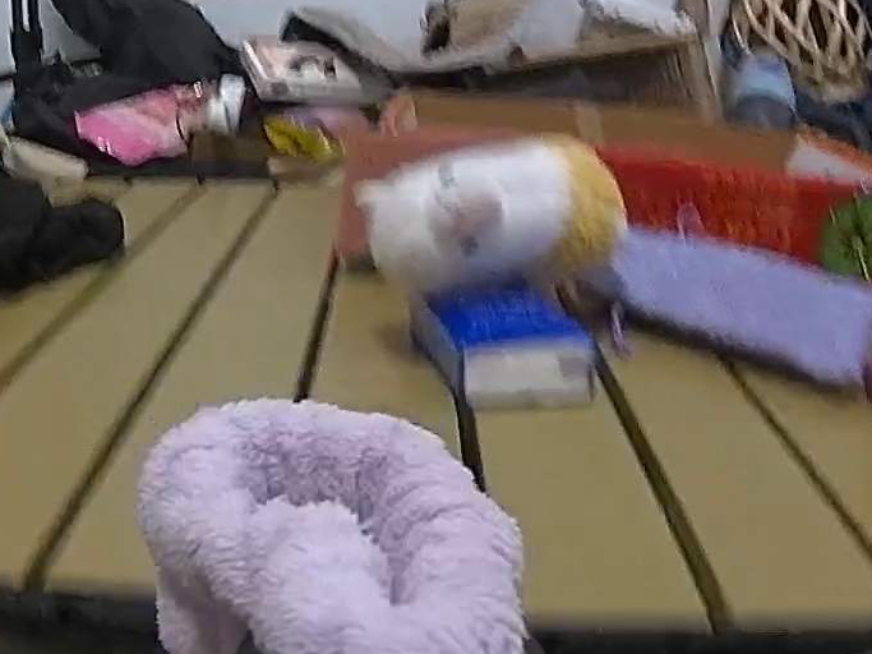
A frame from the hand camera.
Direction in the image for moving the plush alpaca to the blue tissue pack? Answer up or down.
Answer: down
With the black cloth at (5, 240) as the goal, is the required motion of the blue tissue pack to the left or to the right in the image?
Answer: left
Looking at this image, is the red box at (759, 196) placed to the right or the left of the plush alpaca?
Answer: right
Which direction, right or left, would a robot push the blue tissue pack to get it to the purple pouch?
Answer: right
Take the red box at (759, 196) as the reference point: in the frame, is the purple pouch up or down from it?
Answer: down
